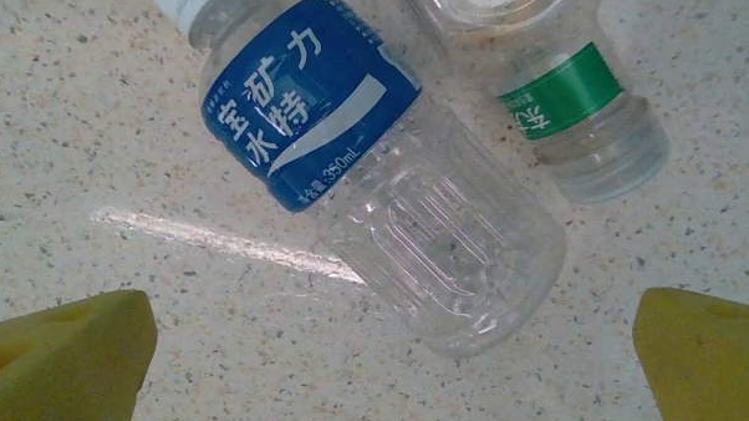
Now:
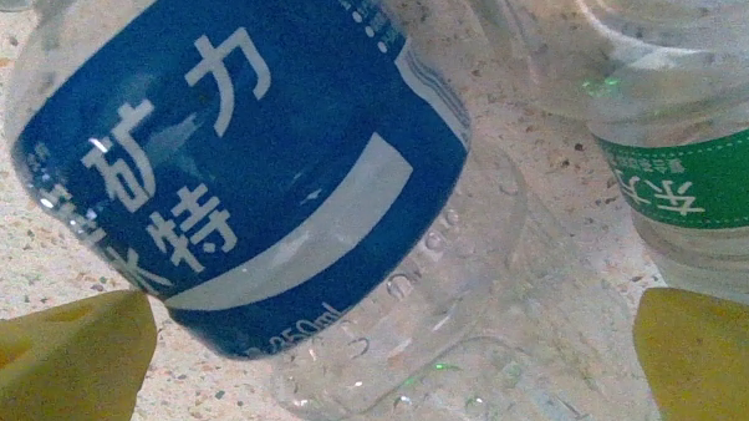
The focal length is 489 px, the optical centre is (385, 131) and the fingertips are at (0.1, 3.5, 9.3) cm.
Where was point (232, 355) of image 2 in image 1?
[303, 202]
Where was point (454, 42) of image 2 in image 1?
[424, 65]
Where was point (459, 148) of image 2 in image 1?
[412, 88]
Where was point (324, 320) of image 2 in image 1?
[348, 158]
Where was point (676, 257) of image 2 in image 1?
[553, 162]
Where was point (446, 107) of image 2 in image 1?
[405, 71]
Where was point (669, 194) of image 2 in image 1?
[532, 117]
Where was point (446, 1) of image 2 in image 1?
[416, 41]
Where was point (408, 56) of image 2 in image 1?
[384, 48]
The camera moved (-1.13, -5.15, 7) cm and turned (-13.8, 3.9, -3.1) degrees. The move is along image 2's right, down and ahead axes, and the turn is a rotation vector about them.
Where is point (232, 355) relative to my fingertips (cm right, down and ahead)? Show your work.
Same point in image 1: (303, 202)
Lens distortion: small
Corrected for the turn = (303, 202) rotated by (13.8, -3.9, 3.1) degrees = (268, 78)
Shift in y = 78 - 355 = -277 px
Pixels from centre = 78 - 131 = -53 px
Depth = (focal length · move down - pixels from centre · move ahead) / shift = (489 · (-5.15) - (-53) · 7) / (-277) = (-2518.35 - (-371)) / (-277) = -2147.35 / (-277) = 7.8 cm
Right of the camera = (x - centre x) · depth / focal length = (232 - 385) · 7.8 / 489 = -2.4 cm
Down from the camera = (y - centre y) · depth / focal length = (355 - 131) · 7.8 / 489 = 3.6 cm
From the fingertips = (right, down, depth) - fingertips = (-2.4, 3.6, 7.8) - (0.1, 3.5, 9.3) = (-2.5, 0.1, -1.5) cm
Is that point where the fingertips would close? maybe
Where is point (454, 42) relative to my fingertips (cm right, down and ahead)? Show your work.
Same point in image 1: (424, 65)
Lens distortion: small
Corrected for the turn = (424, 65) rotated by (13.8, -3.9, 3.1) degrees = (399, -60)
Shift in y = -60 - 42 = -102 px
Pixels from centre = -60 - 131 = -191 px
Depth = (focal length · move down - pixels from centre · move ahead) / shift = (489 · (-5.15) - (-191) · 7) / (-102) = (-2518.35 - (-1337)) / (-102) = -1181.35 / (-102) = 11.6 cm
Right of the camera = (x - centre x) · depth / focal length = (454 - 385) · 11.6 / 489 = 1.6 cm
Down from the camera = (y - centre y) · depth / focal length = (42 - 131) · 11.6 / 489 = -2.1 cm
From the fingertips = (right, down, depth) - fingertips = (1.6, -2.1, 11.6) - (0.1, 3.5, 9.3) = (1.5, -5.6, 2.3) cm
Is that point where the fingertips would close? no
